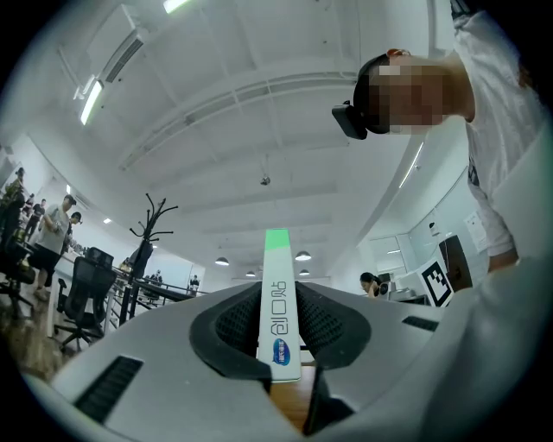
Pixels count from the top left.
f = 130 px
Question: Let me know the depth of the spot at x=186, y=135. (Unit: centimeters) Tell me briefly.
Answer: The spot at x=186, y=135 is at a depth of 241.7 centimeters.

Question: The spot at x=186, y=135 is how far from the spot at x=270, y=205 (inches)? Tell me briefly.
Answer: Straight-line distance, the spot at x=270, y=205 to the spot at x=186, y=135: 129.0 inches.

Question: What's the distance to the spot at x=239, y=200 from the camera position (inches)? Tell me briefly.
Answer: The spot at x=239, y=200 is at a depth of 174.5 inches.

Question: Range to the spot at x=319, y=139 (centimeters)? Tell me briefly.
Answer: The spot at x=319, y=139 is at a depth of 268.0 centimeters.

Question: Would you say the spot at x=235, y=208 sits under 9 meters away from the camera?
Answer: yes

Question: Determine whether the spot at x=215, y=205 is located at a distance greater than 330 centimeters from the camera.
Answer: yes

